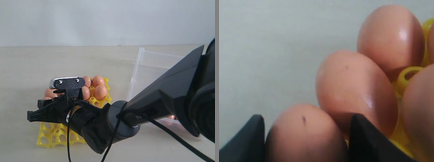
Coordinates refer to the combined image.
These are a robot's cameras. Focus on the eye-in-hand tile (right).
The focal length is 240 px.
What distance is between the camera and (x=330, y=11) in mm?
323

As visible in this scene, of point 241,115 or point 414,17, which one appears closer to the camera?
point 414,17

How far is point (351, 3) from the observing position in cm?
31.5

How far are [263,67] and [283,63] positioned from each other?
0.098ft

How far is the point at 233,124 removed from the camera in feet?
0.835

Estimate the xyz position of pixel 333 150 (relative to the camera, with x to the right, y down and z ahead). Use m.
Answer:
(0.003, 0.029, 0.105)

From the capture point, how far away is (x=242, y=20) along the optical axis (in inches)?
17.19

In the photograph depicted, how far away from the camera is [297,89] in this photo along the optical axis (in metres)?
0.250

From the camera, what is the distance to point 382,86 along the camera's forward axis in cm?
13.0

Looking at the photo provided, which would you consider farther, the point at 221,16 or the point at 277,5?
the point at 221,16

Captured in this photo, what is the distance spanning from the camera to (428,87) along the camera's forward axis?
10.8 cm

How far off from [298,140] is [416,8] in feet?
0.686

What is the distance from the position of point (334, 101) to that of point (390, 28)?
5.9 cm

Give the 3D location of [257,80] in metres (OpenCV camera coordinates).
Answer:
(-0.084, -0.001, 0.290)

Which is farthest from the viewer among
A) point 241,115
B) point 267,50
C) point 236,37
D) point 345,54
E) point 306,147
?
point 236,37

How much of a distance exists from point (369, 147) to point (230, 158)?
4.9cm

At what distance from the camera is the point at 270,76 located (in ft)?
0.927
